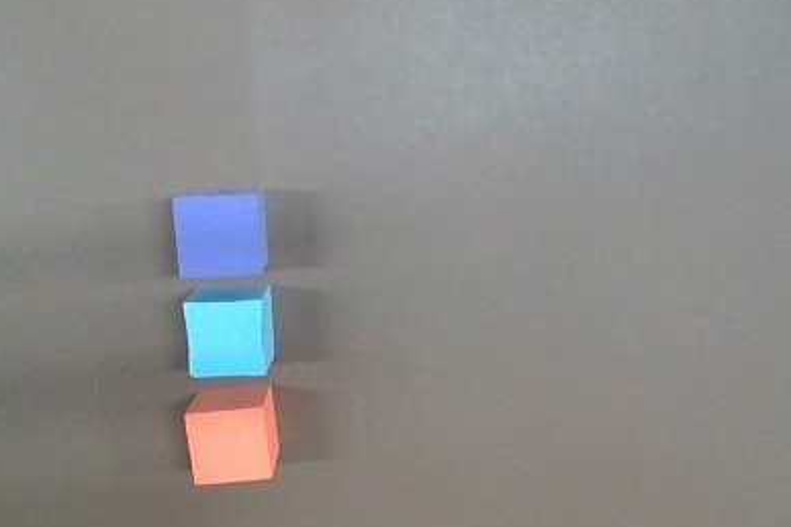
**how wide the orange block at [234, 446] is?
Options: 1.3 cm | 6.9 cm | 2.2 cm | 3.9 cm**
6.9 cm

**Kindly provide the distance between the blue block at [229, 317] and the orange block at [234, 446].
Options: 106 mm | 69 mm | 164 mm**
106 mm

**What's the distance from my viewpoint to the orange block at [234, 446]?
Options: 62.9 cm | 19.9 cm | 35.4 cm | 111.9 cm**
62.9 cm

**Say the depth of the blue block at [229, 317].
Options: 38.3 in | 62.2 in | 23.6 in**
23.6 in

